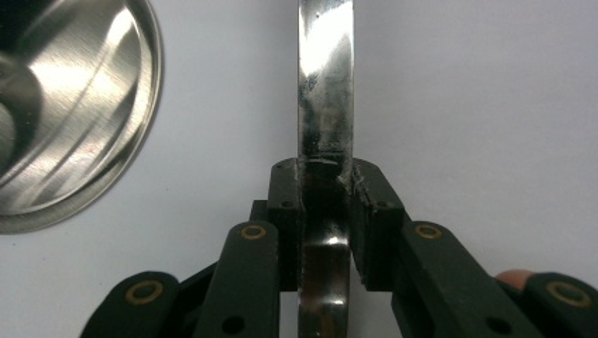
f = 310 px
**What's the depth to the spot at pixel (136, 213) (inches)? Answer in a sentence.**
It's about 5 inches away.

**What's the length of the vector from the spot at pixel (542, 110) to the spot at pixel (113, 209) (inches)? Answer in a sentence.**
It's about 7 inches.

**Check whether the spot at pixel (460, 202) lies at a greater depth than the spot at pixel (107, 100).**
Nope

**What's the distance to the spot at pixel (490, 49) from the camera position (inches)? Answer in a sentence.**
It's about 5 inches away.

